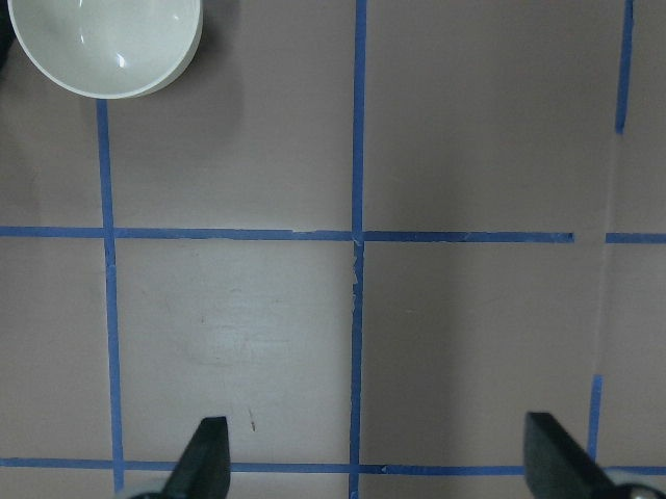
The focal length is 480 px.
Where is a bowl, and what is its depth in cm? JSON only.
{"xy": [105, 49], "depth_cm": 43.9}
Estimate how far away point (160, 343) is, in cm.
47.6
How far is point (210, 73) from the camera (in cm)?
44.5
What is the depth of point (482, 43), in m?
0.439
